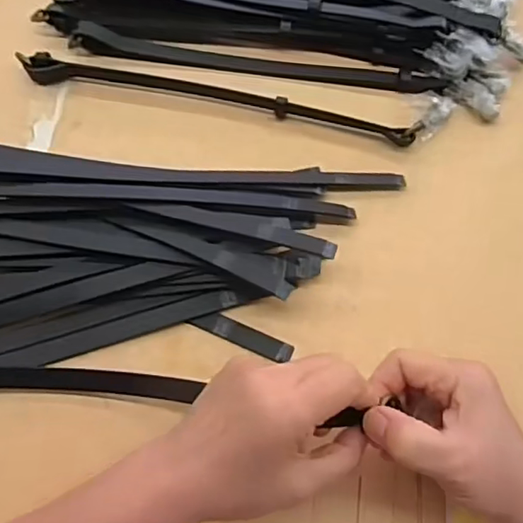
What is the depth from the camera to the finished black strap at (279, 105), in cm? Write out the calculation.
Opposite edges: (18, 61), (422, 130)
Actual size parallel to the image plane: about 34.5 cm
Size in pixels = sqrt((422 - 18)^2 + (130 - 61)^2) = 410 px
Focal length: about 560 px
Depth = focal length * actual size / size in pixels = 560 * 34.5 / 410 = 47.1 cm
